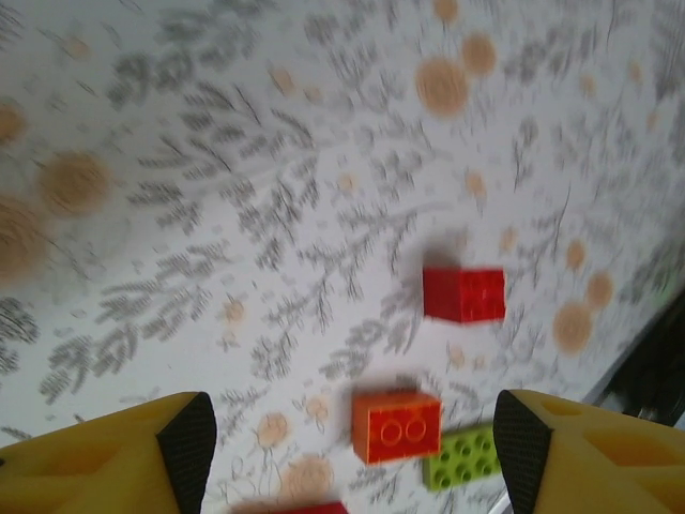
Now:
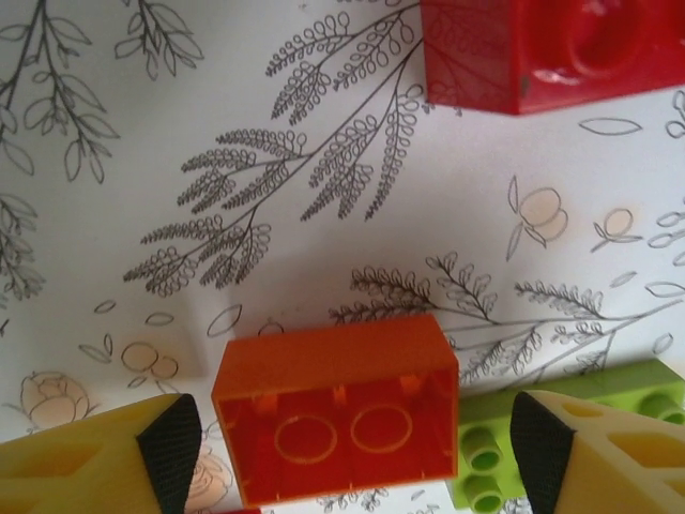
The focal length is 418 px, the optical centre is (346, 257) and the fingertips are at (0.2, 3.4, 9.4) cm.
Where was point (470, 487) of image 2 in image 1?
[438, 474]
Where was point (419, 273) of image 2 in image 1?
[418, 375]
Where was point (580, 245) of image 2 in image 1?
[469, 369]
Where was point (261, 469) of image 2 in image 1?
[373, 448]
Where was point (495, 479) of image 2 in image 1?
[446, 471]
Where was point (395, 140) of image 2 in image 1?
[413, 328]
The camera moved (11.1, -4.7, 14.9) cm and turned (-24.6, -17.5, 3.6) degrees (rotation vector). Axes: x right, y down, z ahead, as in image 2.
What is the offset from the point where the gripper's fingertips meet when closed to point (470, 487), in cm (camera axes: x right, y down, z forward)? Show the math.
Match in image 1: (438, 474)
Lens distortion: small
With the camera's turn undone = (438, 474) rotated by (24.6, 17.5, -3.6) degrees = (576, 279)
Parallax in y = 279 - 487 = -208 px
Pixels from centre = 279 - 257 = 22 px
Depth = (focal length * move down - pixels from centre * move ahead) / parallax = (418 * (-4.7) - 22 * 14.9) / (-208) = (-1964.6 - 327.8) / (-208) = -2292.4 / (-208) = 11.0 cm
Right of the camera = (x - centre x) * depth / focal length = (470 - 346) * 11.0 / 418 = 3.3 cm
Down from the camera = (y - centre y) * depth / focal length = (487 - 257) * 11.0 / 418 = 6.1 cm
From the fingertips = (right, down, depth) - fingertips = (3.3, 6.1, 11.0) - (0.2, 3.4, 9.4) = (3.1, 2.7, 1.6) cm
Between the fingers? no
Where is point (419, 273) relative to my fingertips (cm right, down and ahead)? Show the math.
Match in image 1: (418, 375)
Lens distortion: small
With the camera's turn undone = (418, 375) rotated by (24.6, 17.5, -3.6) degrees = (562, 184)
Parallax in x = 562 - 419 = 143 px
Pixels from centre = 562 - 346 = 216 px
Depth = (focal length * move right - pixels from centre * move ahead) / parallax = (418 * 11.1 - 216 * 14.9) / 143 = (4639.8 - 3218.4) / 143 = 1421.4 / 143 = 9.9 cm
Right of the camera = (x - centre x) * depth / focal length = (419 - 346) * 9.9 / 418 = 1.7 cm
Down from the camera = (y - centre y) * depth / focal length = (273 - 257) * 9.9 / 418 = 0.4 cm
From the fingertips = (right, down, depth) - fingertips = (1.7, 0.4, 9.9) - (0.2, 3.4, 9.4) = (1.5, -3.0, 0.5) cm
Between the fingers? no
